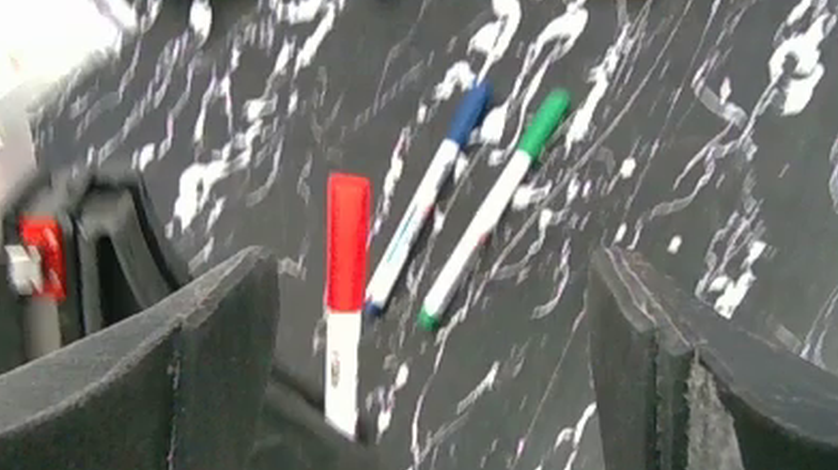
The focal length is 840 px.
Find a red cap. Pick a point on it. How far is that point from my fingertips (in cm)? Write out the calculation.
Where the fingertips would meet: pixel (432, 263), depth ≈ 14.9 cm
Red cap: pixel (351, 191), depth ≈ 24.3 cm
Forward = object depth − fingertip depth = 24.3 − 14.9 = 9.4 cm
Right of the fingertips ≈ -2.8 cm
Down from the fingertips ≈ -1.0 cm
Distance = √(forward² + right² + down²) = √(9.4² + (-2.8)² + (-1.0)²) = 9.9 cm
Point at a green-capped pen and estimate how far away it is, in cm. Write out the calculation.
Location: (554, 105)
Edge pixels: (421, 325), (564, 92)
Size in pixels = √((564 − 421)² + (325 − 92)²) = 273 px
Actual size ≈ 14.3 cm
Depth = focal length × actual size ÷ size in pixels = 840 × 14.3 ÷ 273 = 44.0 cm
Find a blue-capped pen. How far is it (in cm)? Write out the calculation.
Location: (473, 105)
Edge pixels: (368, 313), (485, 81)
Size in pixels = √((485 − 368)² + (313 − 81)²) = 260 px
Actual size ≈ 14.2 cm
Depth = focal length × actual size ÷ size in pixels = 840 × 14.2 ÷ 260 = 45.9 cm
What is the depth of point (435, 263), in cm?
43.4
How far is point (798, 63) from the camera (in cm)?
42.8
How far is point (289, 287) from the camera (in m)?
0.453
